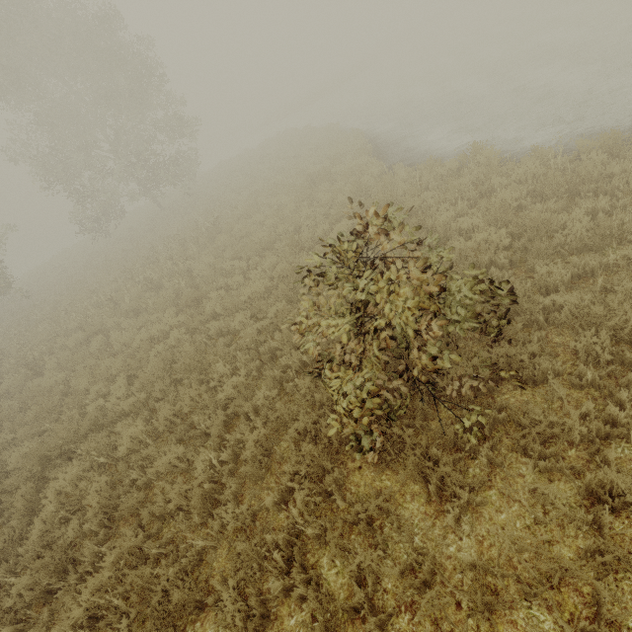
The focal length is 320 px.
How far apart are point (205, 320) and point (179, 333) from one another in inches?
41.3

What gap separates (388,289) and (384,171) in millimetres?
10657

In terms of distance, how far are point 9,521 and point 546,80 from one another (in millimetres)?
21513

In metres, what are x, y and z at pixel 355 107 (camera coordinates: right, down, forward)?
(3.33, -17.83, 26.98)

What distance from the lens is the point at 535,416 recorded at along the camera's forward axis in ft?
11.7

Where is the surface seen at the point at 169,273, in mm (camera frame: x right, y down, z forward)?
(-5906, -1730, 12727)

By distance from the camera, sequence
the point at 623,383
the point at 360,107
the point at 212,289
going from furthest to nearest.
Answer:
the point at 360,107 → the point at 212,289 → the point at 623,383

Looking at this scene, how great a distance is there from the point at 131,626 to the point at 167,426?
2966mm

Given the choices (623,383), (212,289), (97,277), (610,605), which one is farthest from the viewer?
(97,277)

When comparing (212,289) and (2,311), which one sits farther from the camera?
(2,311)

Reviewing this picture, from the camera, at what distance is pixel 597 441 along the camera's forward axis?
3254 millimetres

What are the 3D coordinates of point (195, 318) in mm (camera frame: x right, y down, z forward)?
(-3182, 65, 8312)

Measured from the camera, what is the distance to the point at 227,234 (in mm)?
12203

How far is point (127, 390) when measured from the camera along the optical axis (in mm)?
7859

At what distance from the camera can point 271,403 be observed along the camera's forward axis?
18.6 feet

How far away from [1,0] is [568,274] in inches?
1095

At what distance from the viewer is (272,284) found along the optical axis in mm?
8500

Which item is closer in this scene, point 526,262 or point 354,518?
point 354,518

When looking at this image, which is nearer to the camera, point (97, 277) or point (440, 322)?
point (440, 322)

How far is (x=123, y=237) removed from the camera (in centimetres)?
2269

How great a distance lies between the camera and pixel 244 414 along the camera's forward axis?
18.5 feet

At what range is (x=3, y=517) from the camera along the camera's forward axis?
20.9ft
